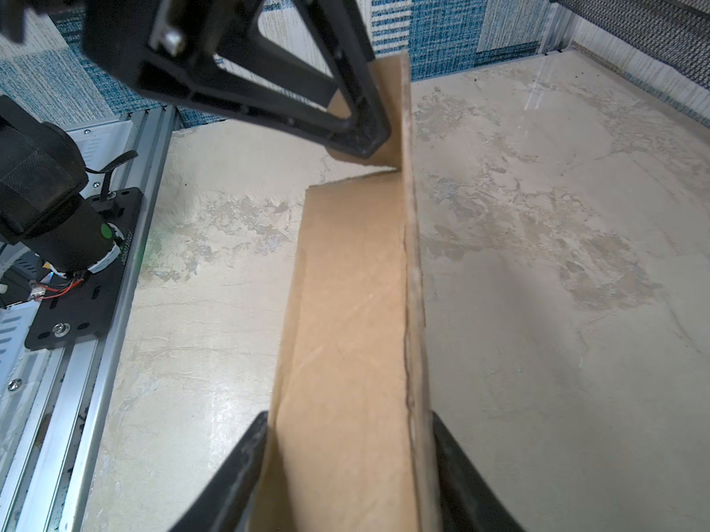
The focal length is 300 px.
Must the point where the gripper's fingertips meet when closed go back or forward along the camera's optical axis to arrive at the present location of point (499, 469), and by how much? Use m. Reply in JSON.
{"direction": "forward", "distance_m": 0.109}

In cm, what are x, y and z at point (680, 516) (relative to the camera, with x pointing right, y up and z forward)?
(19.5, -14.1, 18.8)

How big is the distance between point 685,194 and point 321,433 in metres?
0.455

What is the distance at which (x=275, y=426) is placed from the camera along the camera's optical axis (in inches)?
3.25

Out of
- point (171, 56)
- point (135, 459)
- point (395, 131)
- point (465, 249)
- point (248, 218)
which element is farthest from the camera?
point (248, 218)

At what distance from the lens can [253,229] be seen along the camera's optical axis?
1.113 ft

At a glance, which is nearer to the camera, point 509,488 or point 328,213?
point 328,213

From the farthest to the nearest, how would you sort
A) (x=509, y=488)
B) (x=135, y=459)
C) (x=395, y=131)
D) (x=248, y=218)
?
(x=248, y=218)
(x=135, y=459)
(x=509, y=488)
(x=395, y=131)

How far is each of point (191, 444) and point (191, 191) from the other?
285 millimetres

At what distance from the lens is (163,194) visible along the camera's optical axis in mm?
384

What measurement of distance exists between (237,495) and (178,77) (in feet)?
0.344

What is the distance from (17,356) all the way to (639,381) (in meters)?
0.524

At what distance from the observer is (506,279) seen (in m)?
0.284

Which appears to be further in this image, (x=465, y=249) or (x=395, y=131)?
(x=465, y=249)

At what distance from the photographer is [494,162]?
0.379 metres

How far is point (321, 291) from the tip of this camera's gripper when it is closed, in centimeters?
4.3

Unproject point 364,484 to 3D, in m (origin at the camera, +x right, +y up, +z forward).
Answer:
(0.002, -0.046, 0.068)

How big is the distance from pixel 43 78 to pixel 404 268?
0.669 meters

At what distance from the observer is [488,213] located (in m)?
0.331

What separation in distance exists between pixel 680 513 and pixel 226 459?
0.894 ft

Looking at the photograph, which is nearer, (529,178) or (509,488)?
(509,488)

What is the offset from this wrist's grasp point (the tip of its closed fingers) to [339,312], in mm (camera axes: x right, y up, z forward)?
(-2, 35, 3)

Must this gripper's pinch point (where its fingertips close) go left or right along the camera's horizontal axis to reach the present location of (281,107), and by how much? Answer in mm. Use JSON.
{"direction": "left", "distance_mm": 21}

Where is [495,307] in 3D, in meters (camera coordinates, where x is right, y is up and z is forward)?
(0.124, -0.034, 0.269)

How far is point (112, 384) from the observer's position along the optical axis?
0.839ft

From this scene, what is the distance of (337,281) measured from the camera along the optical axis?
10.6 centimetres

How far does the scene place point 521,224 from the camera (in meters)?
0.320
